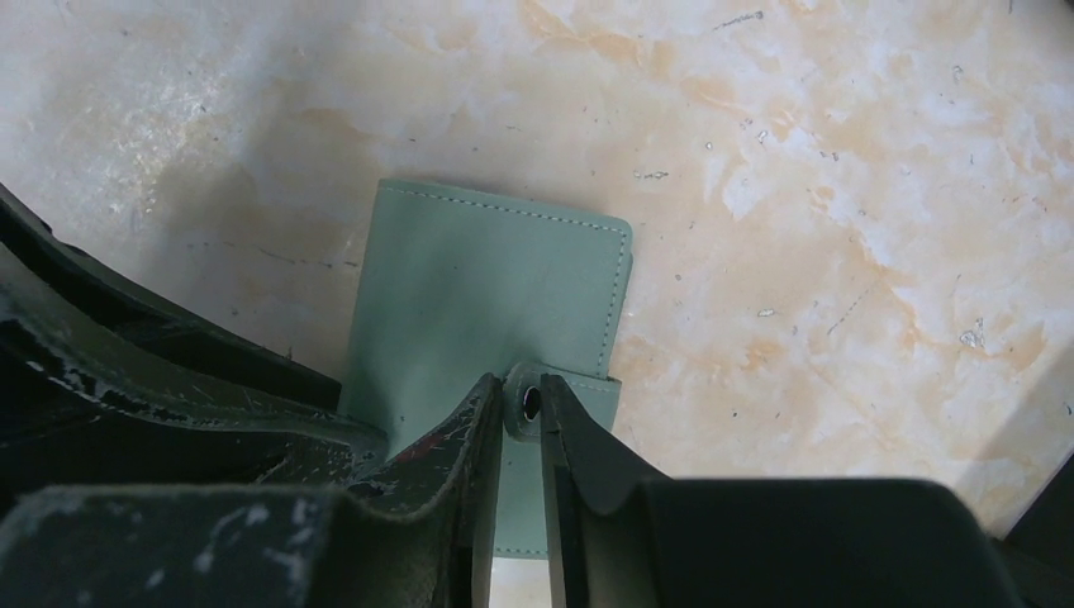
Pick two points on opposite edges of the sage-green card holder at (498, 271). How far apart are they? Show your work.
True span ≈ 7.7 cm
Edges: (350, 349), (617, 395)
Apparent span = sqrt((617 - 350)^2 + (395 - 349)^2) = 271 px
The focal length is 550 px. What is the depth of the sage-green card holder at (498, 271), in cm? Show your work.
Distance from the camera = focal length * true span / apparent span = 550 * 7.7 / 271 = 15.6 cm
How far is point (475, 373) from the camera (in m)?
0.15
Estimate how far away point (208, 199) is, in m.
0.15
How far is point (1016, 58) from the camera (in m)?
0.19
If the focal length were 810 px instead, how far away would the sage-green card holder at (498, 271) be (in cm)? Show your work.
Distance from the camera = focal length * true span / apparent span = 810 * 7.7 / 271 = 23.0 cm
